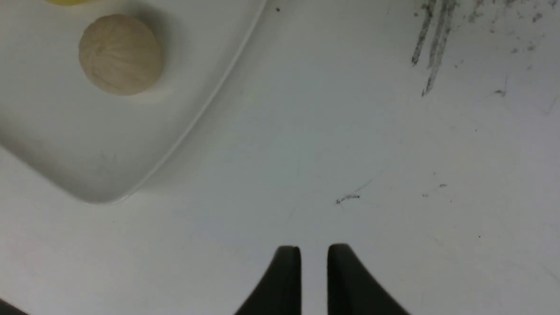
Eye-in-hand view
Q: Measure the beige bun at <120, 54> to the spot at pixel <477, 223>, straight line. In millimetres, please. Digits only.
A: 254
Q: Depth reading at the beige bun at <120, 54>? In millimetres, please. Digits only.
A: 277
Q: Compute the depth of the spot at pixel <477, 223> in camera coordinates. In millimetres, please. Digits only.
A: 280
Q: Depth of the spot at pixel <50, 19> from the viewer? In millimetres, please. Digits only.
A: 327
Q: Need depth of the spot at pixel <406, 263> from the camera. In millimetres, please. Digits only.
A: 285
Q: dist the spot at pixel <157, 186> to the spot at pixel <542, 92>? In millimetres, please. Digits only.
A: 269
